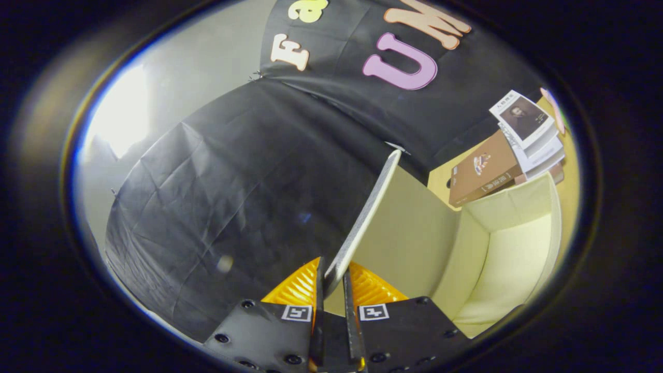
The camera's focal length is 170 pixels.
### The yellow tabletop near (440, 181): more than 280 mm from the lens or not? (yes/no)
Yes.

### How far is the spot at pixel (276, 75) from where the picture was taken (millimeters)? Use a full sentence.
The distance from the camera to the spot at pixel (276, 75) is 886 mm.

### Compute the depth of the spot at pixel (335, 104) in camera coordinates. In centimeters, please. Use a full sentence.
The spot at pixel (335, 104) has a depth from the camera of 89.2 cm.

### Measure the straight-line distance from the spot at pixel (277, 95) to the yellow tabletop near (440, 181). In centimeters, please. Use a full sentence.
The real-world distance between the spot at pixel (277, 95) and the yellow tabletop near (440, 181) is approximately 108.6 cm.

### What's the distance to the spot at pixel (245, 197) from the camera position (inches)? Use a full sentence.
Relative to the camera, the spot at pixel (245, 197) sits at a depth of 23.5 in.

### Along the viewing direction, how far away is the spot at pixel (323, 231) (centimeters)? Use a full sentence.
Looking through the camera, the spot at pixel (323, 231) is about 63.2 cm away.

